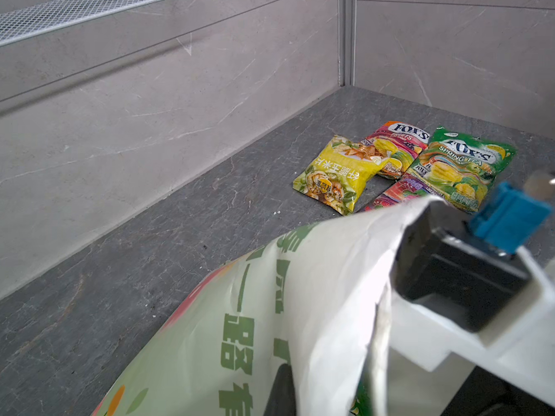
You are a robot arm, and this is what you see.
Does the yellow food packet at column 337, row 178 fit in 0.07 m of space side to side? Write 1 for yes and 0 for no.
0
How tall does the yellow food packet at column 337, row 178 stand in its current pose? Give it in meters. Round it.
0.05
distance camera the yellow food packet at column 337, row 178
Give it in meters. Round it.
0.48
